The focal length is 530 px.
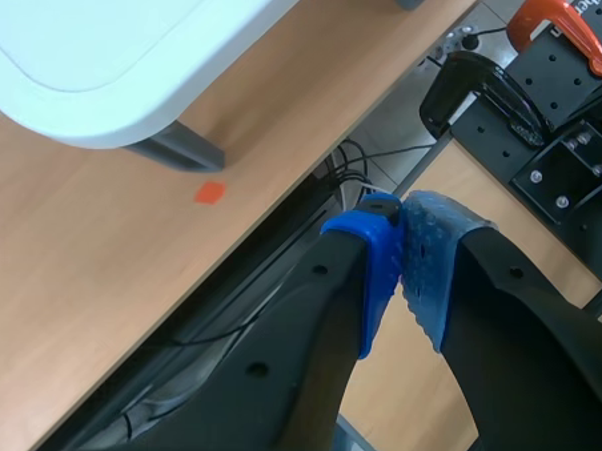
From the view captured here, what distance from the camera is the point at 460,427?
44.7 cm

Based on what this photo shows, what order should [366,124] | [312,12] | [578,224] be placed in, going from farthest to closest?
[366,124], [312,12], [578,224]

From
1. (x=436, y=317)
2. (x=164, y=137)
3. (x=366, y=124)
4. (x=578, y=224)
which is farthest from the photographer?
(x=366, y=124)

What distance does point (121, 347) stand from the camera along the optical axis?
0.498 meters

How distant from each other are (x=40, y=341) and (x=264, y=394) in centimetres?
50.3

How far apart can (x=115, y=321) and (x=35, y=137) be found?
0.188m

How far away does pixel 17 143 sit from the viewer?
20.14 inches

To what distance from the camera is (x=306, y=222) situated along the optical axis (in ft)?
2.200

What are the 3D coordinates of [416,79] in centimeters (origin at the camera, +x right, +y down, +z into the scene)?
(24.0, -30.5, 105.9)

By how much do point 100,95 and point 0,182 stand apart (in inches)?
12.10

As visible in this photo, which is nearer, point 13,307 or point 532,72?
point 532,72

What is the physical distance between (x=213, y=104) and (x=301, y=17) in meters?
0.114

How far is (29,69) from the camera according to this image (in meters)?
0.266

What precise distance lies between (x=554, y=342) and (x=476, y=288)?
2.3cm

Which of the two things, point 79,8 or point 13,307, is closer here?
point 79,8

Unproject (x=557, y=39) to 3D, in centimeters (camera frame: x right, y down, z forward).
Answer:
(22.4, -16.3, 42.9)

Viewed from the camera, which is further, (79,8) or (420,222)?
(79,8)

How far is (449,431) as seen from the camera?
1.470 feet

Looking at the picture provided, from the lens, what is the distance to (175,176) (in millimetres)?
493

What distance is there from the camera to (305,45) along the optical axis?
478 millimetres

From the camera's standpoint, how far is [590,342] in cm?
6.9

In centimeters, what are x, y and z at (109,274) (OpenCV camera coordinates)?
(-17.3, 4.4, 49.9)

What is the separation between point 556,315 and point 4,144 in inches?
21.51
